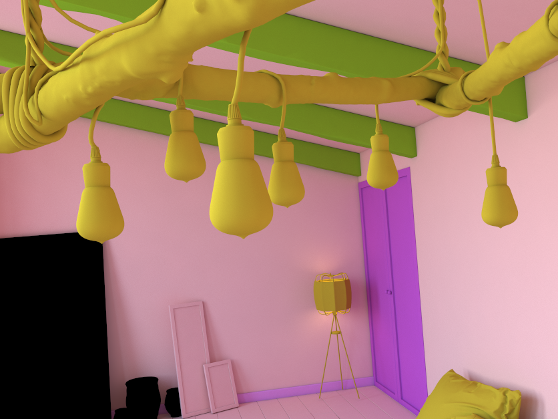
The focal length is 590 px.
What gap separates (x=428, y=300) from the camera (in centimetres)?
563

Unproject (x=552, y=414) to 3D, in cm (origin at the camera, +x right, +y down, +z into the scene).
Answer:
(180, 135, 381)

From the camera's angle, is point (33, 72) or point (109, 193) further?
point (33, 72)

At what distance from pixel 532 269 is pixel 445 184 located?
53.9 inches

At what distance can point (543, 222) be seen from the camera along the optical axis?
380 cm

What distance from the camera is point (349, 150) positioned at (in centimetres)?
737

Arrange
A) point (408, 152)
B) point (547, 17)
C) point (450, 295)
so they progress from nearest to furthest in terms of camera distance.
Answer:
point (547, 17)
point (450, 295)
point (408, 152)

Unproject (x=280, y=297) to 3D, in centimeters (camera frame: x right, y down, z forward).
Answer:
(1, 108, 728)

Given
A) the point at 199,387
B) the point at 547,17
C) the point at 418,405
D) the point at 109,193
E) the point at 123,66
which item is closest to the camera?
the point at 123,66

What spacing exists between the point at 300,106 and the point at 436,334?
249cm

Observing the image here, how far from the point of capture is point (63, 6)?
3490 millimetres

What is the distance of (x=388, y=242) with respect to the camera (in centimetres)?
659

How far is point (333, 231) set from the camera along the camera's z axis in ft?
24.4

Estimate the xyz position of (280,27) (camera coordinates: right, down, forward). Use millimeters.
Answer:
(7, -1103, 3633)

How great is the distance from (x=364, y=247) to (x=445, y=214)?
2358 mm

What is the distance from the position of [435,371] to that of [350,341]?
1924 millimetres

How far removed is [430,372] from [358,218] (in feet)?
7.81

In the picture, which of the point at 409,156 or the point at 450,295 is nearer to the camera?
the point at 450,295

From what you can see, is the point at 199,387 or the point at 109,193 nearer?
the point at 109,193

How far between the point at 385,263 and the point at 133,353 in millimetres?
3124

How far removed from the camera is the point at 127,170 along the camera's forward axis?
277 inches

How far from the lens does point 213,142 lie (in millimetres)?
7100

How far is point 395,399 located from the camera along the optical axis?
263 inches
